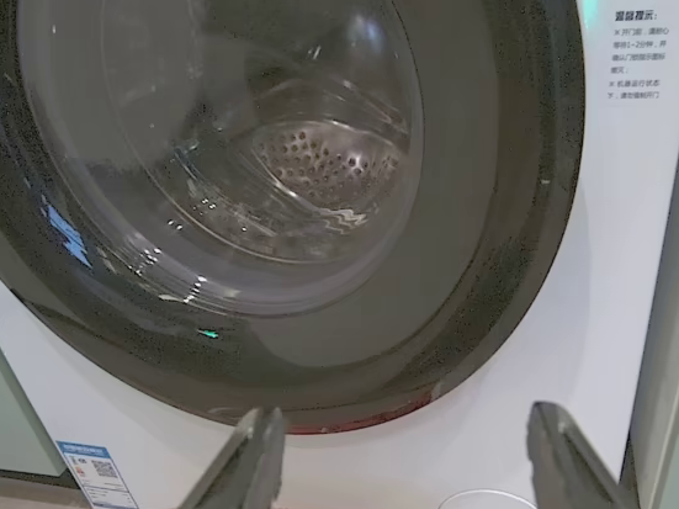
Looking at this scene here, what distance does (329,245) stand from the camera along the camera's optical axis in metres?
0.481

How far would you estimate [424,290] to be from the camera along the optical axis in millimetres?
420

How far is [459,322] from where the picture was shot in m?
0.409

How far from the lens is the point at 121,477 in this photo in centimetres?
68.5

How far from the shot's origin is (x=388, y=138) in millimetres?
423

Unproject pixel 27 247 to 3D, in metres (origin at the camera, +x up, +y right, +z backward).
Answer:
(0.004, -0.253, -0.518)

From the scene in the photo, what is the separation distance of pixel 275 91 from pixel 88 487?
0.543m

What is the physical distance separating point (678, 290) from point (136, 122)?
1.392 feet

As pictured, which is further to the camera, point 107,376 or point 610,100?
point 107,376

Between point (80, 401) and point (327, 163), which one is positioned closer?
point (327, 163)

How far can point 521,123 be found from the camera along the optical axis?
34.2 cm

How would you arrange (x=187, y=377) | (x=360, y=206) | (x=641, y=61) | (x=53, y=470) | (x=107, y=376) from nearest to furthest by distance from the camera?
(x=641, y=61)
(x=360, y=206)
(x=187, y=377)
(x=107, y=376)
(x=53, y=470)

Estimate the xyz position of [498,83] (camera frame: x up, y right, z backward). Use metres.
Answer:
(0.094, 0.089, -0.340)

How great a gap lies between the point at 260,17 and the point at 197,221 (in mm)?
172

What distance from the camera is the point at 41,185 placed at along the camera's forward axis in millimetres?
510

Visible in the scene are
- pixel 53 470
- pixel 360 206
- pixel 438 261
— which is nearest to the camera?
pixel 438 261

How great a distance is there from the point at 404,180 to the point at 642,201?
0.516 ft

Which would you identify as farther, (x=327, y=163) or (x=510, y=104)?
(x=327, y=163)

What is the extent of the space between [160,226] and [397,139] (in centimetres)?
22.3

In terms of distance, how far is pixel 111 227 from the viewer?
0.529 m

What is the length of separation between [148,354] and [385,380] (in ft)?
0.688

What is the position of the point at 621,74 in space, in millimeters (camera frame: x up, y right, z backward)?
(104, 163, -347)

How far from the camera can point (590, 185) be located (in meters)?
0.379
